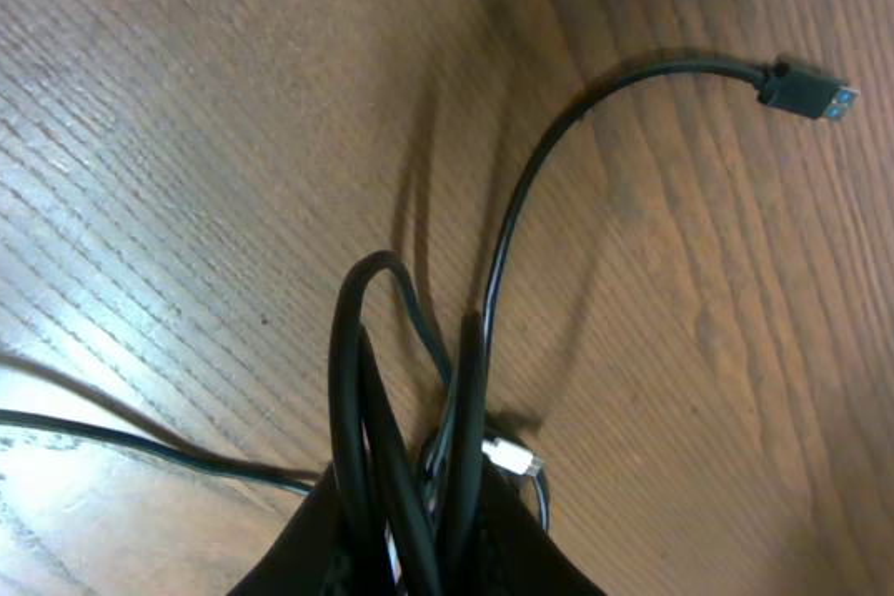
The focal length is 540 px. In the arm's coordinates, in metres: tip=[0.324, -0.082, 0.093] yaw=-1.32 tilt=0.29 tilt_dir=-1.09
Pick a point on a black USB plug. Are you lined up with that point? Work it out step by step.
Black USB plug: pixel (804, 94)
Where the gripper would land: (326, 285)
Offset right in the image ≈ 0.185 m
Offset up in the image ≈ 0.063 m
Image right, in the arm's axes = (cos(yaw), sin(yaw)) = (cos(-1.32), sin(-1.32)) = (0.248, -0.969)
Image up, in the arm's axes = (-sin(yaw), cos(yaw)) = (0.969, 0.248)
Move = offset right × image right + offset up × image up = 0.185 × (0.248, -0.969) + 0.063 × (0.969, 0.248) = (0.107, -0.164) m
New position = tip + move = (0.324, -0.082) + (0.107, -0.164) = (0.431, -0.246) m
Length of the move = √(0.107² + (-0.164)²) = 0.196 m
Lined up (within 0.02 m)? 0.196 ≥ 0.02, so no
